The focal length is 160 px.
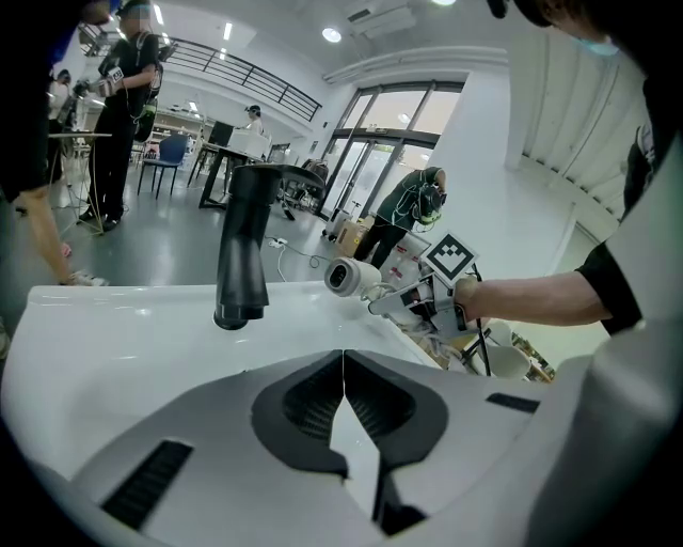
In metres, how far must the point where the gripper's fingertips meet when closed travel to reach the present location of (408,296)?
0.16

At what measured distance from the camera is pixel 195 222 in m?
1.16

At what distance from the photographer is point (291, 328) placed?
0.743 feet

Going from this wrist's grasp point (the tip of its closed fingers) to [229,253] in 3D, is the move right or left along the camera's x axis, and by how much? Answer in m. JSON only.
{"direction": "left", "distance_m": 0.090}

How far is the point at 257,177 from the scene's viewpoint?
0.10 metres

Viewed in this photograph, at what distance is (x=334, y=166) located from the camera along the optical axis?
12.733ft

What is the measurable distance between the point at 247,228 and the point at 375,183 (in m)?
3.67

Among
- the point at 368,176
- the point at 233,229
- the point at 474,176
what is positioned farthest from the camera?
the point at 368,176

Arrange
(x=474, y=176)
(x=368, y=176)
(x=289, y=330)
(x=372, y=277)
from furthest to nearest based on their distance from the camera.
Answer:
1. (x=368, y=176)
2. (x=474, y=176)
3. (x=372, y=277)
4. (x=289, y=330)

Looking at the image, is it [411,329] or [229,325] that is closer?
[229,325]

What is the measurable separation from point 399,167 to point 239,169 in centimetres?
361.8

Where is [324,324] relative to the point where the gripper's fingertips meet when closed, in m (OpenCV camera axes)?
(-0.035, 0.036, 0.156)

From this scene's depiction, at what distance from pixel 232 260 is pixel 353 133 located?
4884mm

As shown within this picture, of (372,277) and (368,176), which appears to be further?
(368,176)

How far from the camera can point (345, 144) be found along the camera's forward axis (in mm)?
3688

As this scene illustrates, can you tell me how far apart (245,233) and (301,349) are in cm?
16.8

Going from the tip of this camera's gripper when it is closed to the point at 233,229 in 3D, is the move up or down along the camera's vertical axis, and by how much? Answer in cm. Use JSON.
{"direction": "up", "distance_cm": 8.9}

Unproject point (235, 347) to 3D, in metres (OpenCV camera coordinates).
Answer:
(-0.124, 0.089, 0.160)

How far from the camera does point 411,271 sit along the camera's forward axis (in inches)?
72.73

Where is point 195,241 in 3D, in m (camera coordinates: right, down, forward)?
(-1.090, -0.227, 0.962)

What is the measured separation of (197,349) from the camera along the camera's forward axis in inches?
5.12

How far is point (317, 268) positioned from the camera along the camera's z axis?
60.36 inches

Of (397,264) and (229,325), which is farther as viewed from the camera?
(397,264)

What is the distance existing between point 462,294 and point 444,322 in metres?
0.05

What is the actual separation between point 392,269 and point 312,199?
3.05 meters

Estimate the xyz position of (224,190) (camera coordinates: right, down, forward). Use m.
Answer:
(-1.976, -1.390, 2.228)

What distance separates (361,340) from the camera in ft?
0.90
